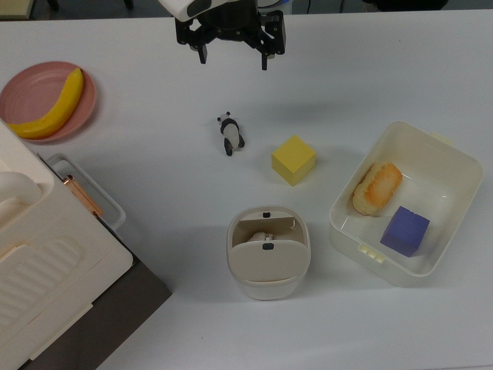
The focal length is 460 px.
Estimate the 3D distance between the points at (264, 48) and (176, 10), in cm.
17.7
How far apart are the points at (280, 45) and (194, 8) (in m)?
0.163
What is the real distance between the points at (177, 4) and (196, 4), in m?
0.022
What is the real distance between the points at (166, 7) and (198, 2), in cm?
3.5
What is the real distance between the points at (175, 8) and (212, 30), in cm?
12.2
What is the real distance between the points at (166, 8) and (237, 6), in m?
0.088
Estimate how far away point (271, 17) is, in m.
0.615
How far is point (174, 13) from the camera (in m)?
0.504
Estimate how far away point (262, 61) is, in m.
0.684
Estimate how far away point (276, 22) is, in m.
0.610
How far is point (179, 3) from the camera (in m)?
0.498
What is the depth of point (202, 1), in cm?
51.0
